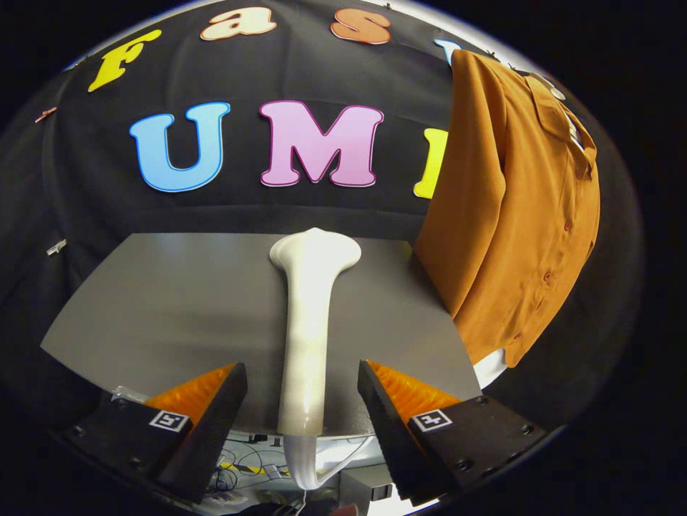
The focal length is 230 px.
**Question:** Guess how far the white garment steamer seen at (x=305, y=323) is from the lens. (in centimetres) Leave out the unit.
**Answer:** 18.9

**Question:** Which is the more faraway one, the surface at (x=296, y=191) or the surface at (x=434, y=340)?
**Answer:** surface at (x=296, y=191)

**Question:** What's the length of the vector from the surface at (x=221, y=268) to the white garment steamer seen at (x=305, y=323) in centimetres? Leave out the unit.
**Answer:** 17.0

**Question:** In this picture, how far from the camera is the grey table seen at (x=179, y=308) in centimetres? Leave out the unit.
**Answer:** 21.5

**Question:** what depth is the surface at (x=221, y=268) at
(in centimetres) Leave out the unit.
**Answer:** 28.4

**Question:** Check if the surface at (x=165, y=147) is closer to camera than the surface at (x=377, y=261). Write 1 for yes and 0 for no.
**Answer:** 0

